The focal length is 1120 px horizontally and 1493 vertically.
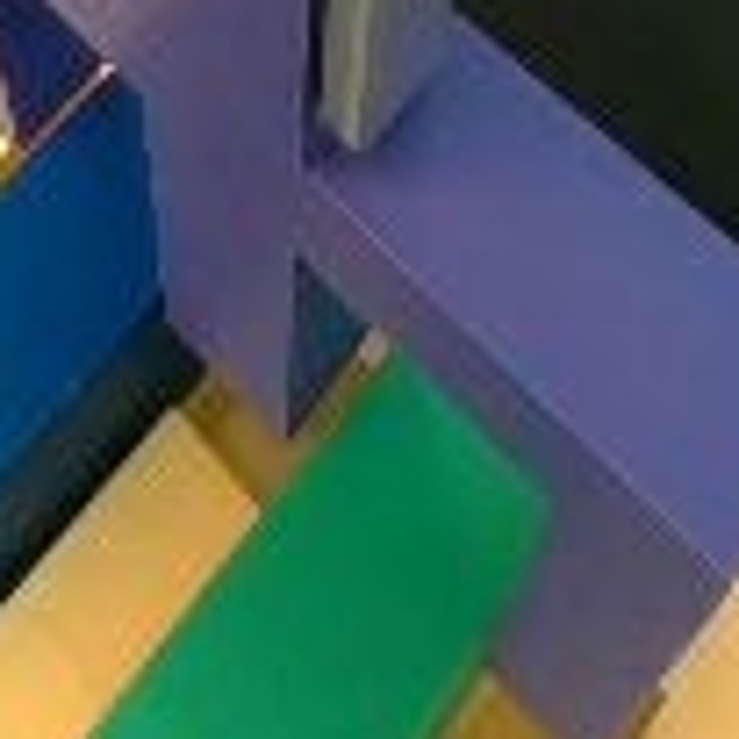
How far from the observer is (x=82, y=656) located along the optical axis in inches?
8.16

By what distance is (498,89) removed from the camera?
157mm

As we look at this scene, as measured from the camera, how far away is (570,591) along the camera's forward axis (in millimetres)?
162

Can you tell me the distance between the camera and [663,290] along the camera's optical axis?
0.147 m

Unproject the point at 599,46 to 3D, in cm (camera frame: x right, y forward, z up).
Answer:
(6.3, 31.6, 6.7)

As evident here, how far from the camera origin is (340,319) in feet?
0.640

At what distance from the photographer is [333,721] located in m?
0.181

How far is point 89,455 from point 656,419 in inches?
4.57

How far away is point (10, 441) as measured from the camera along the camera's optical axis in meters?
0.191

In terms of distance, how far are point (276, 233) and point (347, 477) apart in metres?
0.043

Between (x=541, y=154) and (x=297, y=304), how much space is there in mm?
43

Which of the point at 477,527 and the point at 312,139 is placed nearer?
the point at 312,139

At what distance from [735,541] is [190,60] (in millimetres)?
82

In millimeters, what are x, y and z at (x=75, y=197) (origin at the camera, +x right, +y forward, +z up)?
(-57, 210, 25)

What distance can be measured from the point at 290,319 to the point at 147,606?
0.061 m

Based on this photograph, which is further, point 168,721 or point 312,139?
point 168,721

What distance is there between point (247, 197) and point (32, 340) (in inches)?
2.27

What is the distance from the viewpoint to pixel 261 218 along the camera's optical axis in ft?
0.538

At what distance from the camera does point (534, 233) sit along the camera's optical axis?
0.486ft

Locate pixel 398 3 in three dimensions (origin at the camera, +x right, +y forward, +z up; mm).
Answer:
(3, 128, 32)
